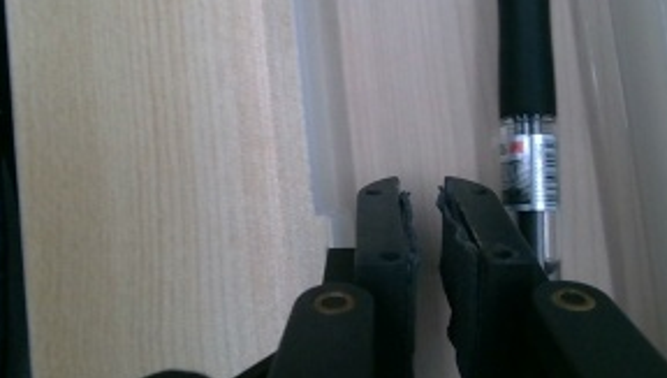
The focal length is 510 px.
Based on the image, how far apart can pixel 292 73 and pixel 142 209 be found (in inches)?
1.89

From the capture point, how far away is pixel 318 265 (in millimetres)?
116

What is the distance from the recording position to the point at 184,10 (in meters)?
0.124

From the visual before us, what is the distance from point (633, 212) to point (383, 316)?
6.8cm

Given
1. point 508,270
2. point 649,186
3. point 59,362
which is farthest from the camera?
point 59,362

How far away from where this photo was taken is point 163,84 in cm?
12.4

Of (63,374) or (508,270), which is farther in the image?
(63,374)

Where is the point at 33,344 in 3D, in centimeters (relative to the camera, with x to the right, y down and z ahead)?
(-7.1, 3.7, 12.6)

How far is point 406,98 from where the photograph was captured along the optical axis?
4.50 inches

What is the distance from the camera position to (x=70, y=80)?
0.419 feet

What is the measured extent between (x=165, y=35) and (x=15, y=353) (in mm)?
90

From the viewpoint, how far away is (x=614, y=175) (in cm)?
10.6

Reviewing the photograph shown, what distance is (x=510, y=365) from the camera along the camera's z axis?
74mm

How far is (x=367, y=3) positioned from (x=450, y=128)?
35 millimetres

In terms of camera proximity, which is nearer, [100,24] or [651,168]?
[651,168]

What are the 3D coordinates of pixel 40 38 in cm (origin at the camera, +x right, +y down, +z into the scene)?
(-7.2, -3.7, 13.0)

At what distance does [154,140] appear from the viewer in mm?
124

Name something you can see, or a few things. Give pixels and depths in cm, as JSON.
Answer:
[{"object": "black pen", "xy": [524, 54], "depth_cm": 8.5}]
